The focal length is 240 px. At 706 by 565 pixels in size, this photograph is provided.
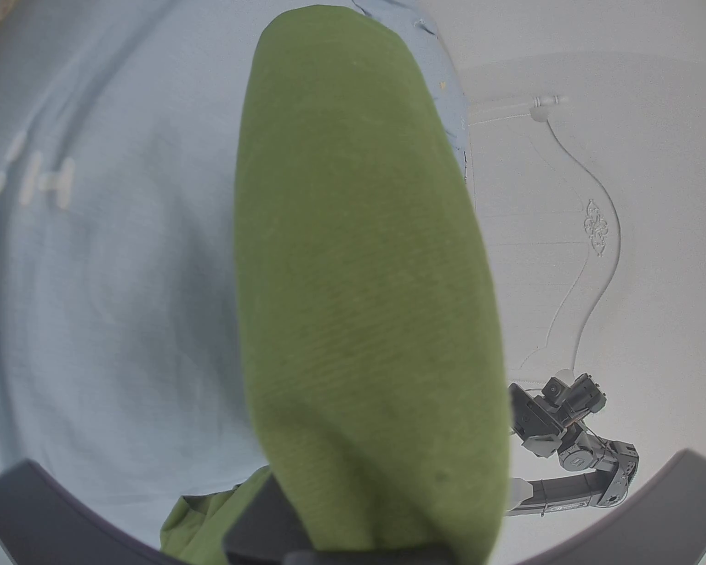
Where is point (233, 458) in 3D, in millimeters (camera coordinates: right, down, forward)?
(-96, 143, 155)

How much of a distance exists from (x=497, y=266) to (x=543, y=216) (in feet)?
0.960

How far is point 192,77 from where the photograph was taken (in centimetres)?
11.5

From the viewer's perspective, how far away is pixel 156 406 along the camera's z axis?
0.375 ft

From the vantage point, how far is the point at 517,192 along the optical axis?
85.5 cm

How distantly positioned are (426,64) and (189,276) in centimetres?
68.3

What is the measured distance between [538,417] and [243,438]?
0.341 metres

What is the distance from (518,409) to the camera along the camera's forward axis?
264 millimetres

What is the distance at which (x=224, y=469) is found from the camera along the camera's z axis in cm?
14.7

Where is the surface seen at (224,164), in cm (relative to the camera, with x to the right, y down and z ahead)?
(-9.4, -8.5, 14.9)

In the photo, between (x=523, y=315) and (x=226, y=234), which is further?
(x=523, y=315)

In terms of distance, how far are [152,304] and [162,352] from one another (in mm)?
31

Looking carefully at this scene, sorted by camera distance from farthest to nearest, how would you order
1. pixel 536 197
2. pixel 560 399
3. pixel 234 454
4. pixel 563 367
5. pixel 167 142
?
pixel 536 197 → pixel 563 367 → pixel 560 399 → pixel 234 454 → pixel 167 142

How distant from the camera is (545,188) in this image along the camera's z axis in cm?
78.3

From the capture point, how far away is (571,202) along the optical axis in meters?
0.717

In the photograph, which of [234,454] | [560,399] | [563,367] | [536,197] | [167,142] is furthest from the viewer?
[536,197]

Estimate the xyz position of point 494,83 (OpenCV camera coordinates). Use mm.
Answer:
(858, -1195, 1019)

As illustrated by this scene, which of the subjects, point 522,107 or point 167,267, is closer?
point 167,267

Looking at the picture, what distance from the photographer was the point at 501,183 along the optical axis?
0.900m

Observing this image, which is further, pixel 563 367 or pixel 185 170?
pixel 563 367

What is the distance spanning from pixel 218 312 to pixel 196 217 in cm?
6.7

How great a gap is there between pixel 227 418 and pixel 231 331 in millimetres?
69

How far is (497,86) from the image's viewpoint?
1007 millimetres
